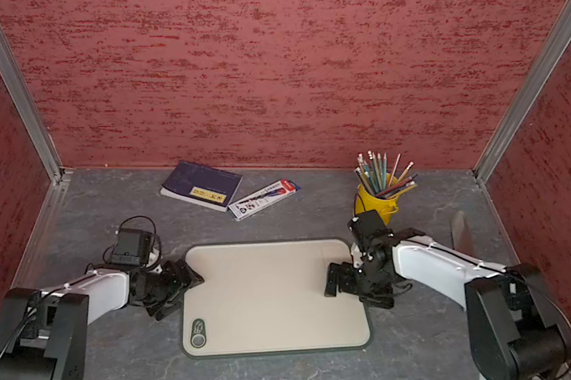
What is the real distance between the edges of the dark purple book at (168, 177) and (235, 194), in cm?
18.9
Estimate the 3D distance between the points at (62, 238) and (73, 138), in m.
0.280
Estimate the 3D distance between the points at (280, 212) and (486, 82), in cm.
57.8
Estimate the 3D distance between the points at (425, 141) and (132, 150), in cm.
79.4
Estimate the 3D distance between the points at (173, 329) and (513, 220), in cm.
89.1
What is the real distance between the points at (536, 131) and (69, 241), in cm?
114.3
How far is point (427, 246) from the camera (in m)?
0.664
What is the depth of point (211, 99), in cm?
109.5
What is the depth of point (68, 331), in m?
0.494
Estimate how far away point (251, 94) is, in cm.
107.8
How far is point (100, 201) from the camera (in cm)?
116.8
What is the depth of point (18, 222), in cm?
108.7
